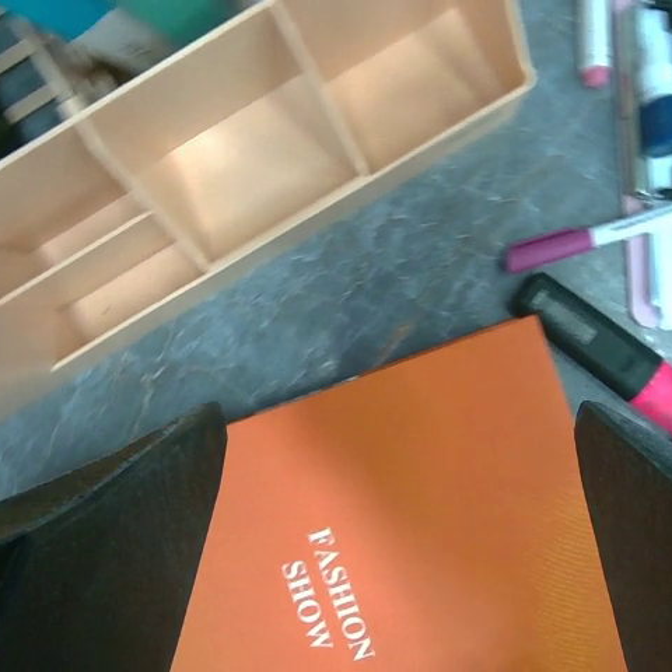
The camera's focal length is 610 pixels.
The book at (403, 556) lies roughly 13.5 centimeters from the fingertips.
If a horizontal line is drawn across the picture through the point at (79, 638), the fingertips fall above it.
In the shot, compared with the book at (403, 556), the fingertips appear higher.
